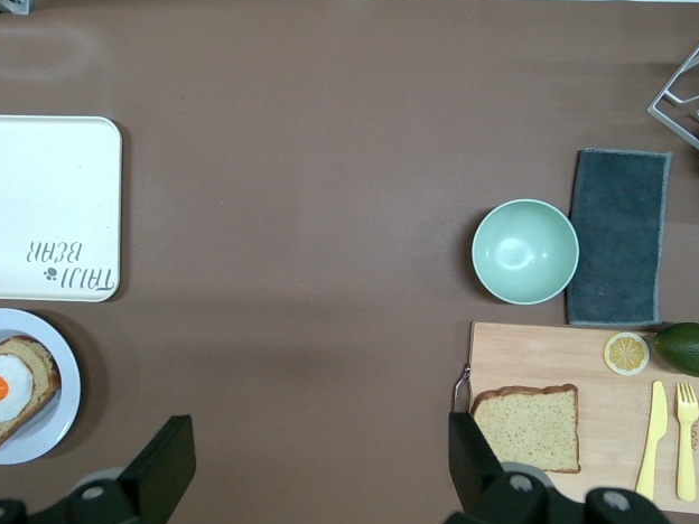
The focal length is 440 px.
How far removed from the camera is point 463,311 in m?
0.599

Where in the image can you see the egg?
[0,389]

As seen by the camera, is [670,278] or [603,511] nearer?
[603,511]

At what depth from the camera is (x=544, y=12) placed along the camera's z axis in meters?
0.584

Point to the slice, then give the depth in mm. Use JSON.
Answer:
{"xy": [528, 427], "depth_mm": 574}

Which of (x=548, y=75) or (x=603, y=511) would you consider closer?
(x=603, y=511)

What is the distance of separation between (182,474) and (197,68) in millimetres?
607

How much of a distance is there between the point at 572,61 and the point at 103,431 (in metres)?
0.848

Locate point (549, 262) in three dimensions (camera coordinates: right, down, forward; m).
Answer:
(0.263, 0.001, 0.567)

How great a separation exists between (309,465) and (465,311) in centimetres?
30.9

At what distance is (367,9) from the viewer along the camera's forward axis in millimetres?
598

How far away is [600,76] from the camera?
0.582 m

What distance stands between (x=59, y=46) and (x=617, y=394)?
92.6 centimetres

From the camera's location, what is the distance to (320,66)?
23.74 inches

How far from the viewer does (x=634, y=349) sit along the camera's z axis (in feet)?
1.885

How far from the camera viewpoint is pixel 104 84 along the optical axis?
622 millimetres

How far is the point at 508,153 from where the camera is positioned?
1.939 ft

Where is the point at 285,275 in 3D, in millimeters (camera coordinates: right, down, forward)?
(-90, 20, 611)
